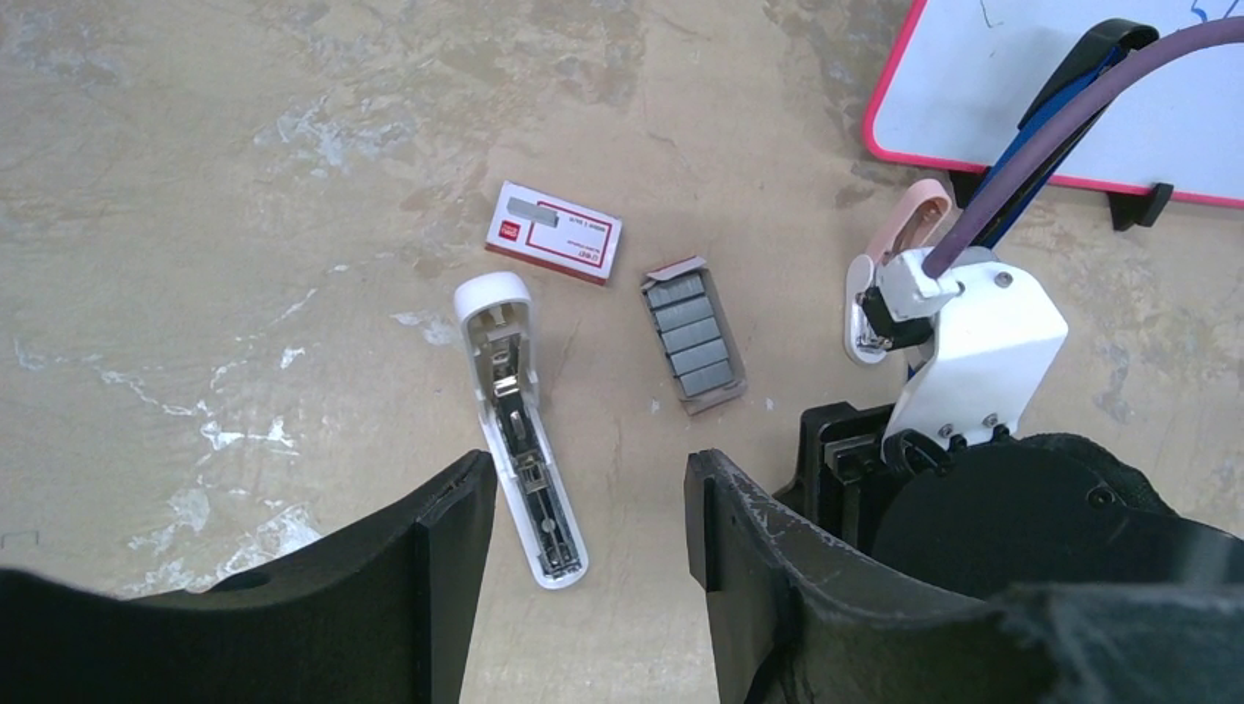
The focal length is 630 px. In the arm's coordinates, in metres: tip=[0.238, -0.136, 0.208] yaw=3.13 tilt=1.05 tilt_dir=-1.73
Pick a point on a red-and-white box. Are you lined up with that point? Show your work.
Red-and-white box: pixel (546, 231)
Where the gripper would land, going straight down: (526, 476)
Error right in the image ~ 0.005 m
Error up in the image ~ 0.130 m
Image right, in the arm's axes = (cos(yaw), sin(yaw)) = (cos(3.13), sin(3.13)) = (-1.000, 0.012)
Image up, in the arm's axes = (-sin(yaw), cos(yaw)) = (-0.012, -1.000)
Move = error right * image right + error up * image up = 0.005 * (-1.000, 0.012) + 0.130 * (-0.012, -1.000) = (-0.007, -0.130) m
Goal = tip + move = (0.238, -0.136) + (-0.007, -0.130) = (0.231, -0.266) m
Distance to move = sqrt((-0.007)**2 + (-0.130)**2) = 0.130 m
Lined up (within 0.02 m)? 0.130 >= 0.02, so no
